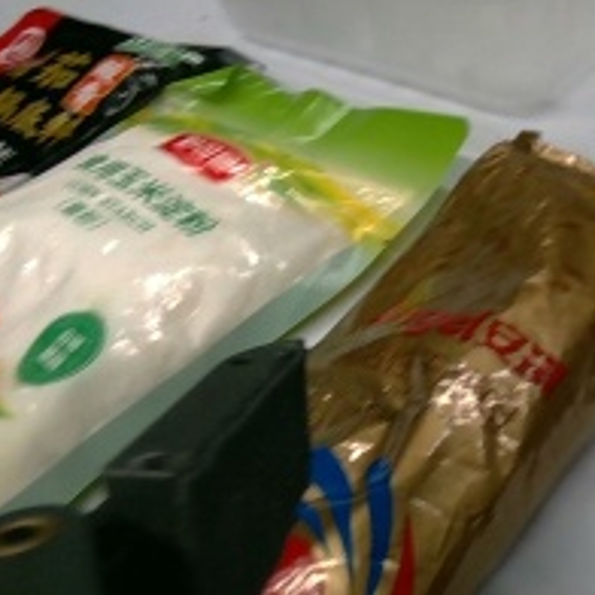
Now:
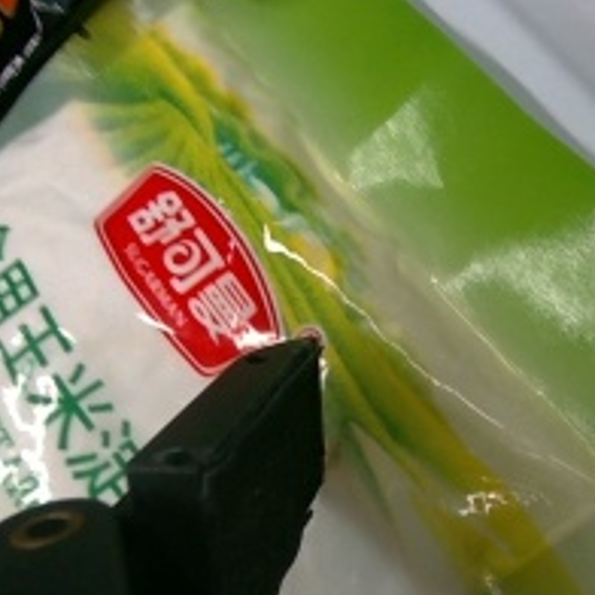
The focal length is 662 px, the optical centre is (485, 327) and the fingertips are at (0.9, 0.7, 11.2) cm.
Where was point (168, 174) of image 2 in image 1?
[191, 133]
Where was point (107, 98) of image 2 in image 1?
[156, 124]
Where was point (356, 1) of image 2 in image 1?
[270, 101]
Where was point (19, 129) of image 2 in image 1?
[109, 135]
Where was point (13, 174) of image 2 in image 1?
[108, 144]
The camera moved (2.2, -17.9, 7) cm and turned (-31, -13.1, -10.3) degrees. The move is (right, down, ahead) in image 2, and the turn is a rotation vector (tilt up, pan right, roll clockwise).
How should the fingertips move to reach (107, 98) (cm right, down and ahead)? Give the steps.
Same point in image 1: (156, 124)
Lens distortion: small
Corrected for the turn = (156, 124) rotated by (31, 13.1, 10.3) degrees = (326, -428)
Disparity in y = -428 - 98 = -526 px
Pixels from centre = -428 - 327 = -755 px
Depth = (focal length · move down - pixels from centre · move ahead) / disparity = (662 · (-17.9) - (-755) · 7) / (-526) = (-11849.8 - (-5285)) / (-526) = -6564.8 / (-526) = 12.5 cm
Right of the camera = (x - centre x) · depth / focal length = (107 - 485) · 12.5 / 662 = -7.1 cm
Down from the camera = (y - centre y) · depth / focal length = (98 - 327) · 12.5 / 662 = -4.3 cm
Offset = (right, down, depth) - fingertips = (-7.1, -4.3, 12.5) - (0.9, 0.7, 11.2) = (-8.0, -5.0, 1.3) cm
Is that point where the fingertips would close? no
